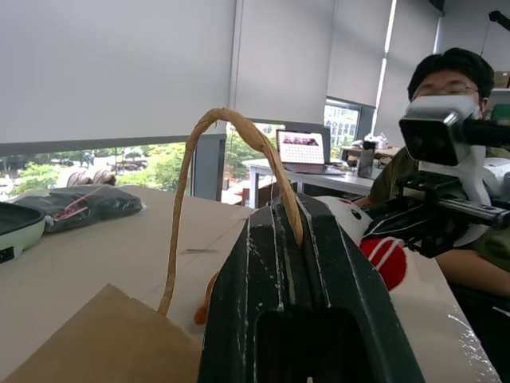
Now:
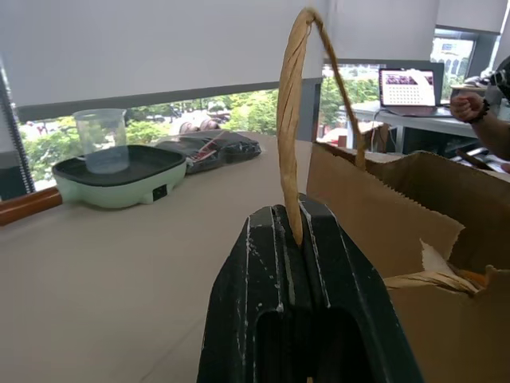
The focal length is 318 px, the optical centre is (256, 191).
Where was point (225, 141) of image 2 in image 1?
[100, 198]
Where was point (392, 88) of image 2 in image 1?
[288, 147]
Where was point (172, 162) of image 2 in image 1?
[27, 221]
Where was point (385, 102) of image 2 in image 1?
[282, 159]
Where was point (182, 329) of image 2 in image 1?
out of view
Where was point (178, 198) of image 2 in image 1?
[30, 262]
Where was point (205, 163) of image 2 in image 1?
[71, 221]
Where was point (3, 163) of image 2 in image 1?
out of view
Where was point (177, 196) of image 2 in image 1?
[28, 260]
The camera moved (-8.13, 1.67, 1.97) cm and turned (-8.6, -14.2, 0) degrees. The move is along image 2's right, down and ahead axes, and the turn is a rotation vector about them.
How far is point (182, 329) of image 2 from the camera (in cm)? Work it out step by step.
Same point in image 1: out of view, so can't triangulate
Depth ≈ 25.3 cm
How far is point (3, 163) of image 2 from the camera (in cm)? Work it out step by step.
Same point in image 1: out of view, so can't triangulate
Depth ≈ 55.9 cm
